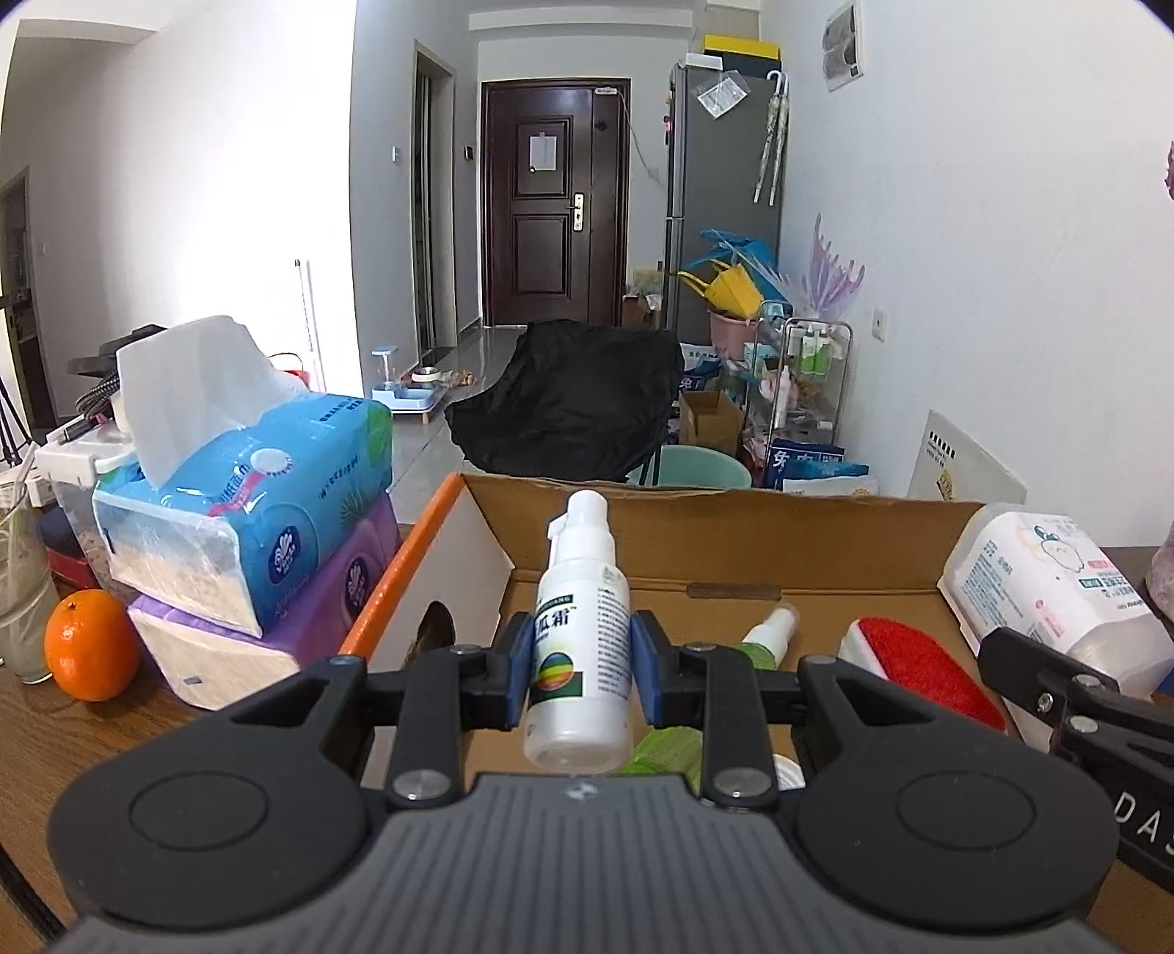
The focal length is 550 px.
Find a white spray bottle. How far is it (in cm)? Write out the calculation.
Pixel: (584, 632)
Edges: (534, 633), (629, 631)
Span in pixels = sqrt((629 - 534)^2 + (633 - 631)^2) = 95 px
Real span ≈ 2.4 cm
Depth = focal length * real span / span in pixels = 550 * 2.4 / 95 = 13.9 cm
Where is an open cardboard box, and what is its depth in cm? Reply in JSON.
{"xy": [734, 536], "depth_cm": 29.6}
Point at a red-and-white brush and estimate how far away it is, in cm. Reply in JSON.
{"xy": [918, 672], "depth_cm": 18.5}
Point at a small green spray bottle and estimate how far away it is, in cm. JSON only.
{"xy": [771, 635], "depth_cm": 24.4}
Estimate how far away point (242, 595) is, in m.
0.172
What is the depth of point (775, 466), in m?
1.701
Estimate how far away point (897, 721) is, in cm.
7.4
